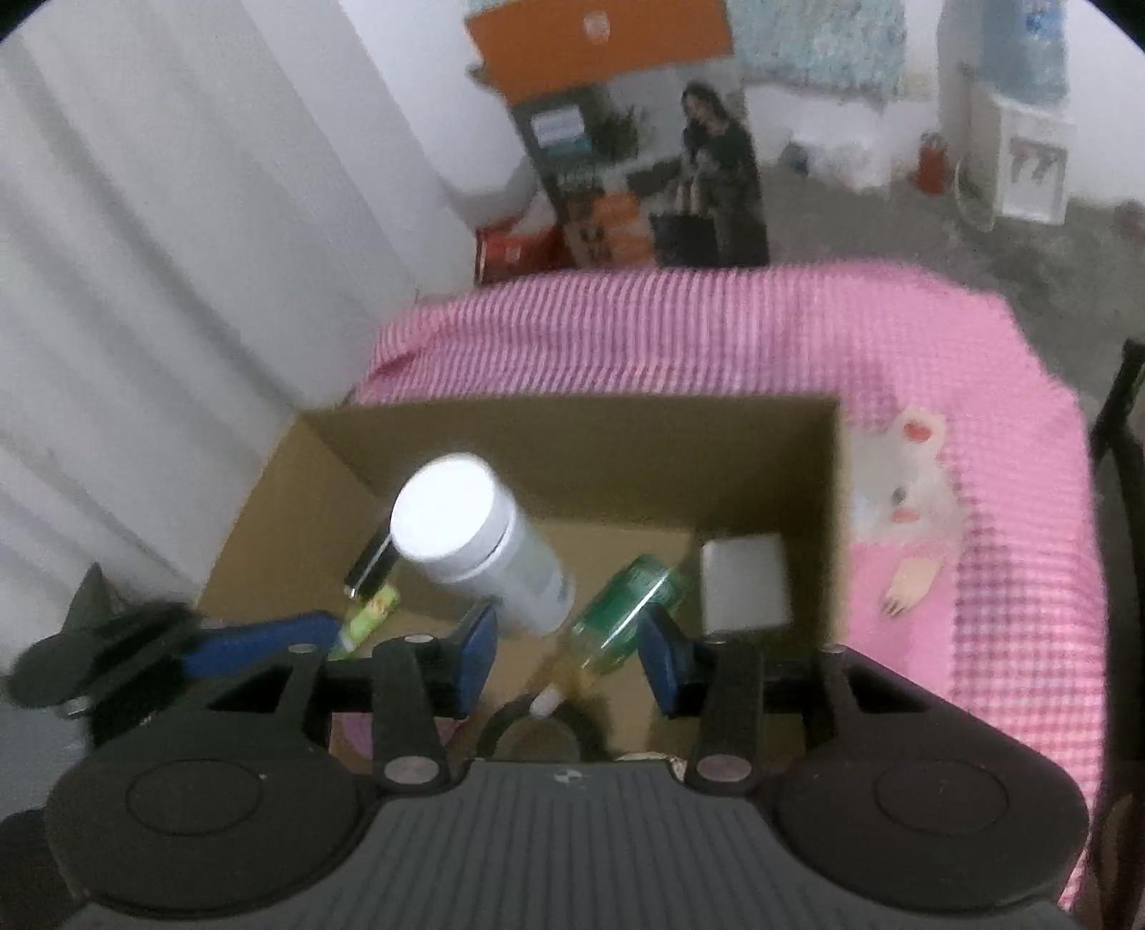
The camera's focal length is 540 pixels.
From the camera's view, the space between the white charger at (745, 584) and the white jar at (473, 544) lies on which side of the white jar at (473, 544), right or left?
Answer:
right
Suppose the image is mirrored across its vertical midline. Is the white charger at (745, 584) then right or left of centre?
Answer:
left
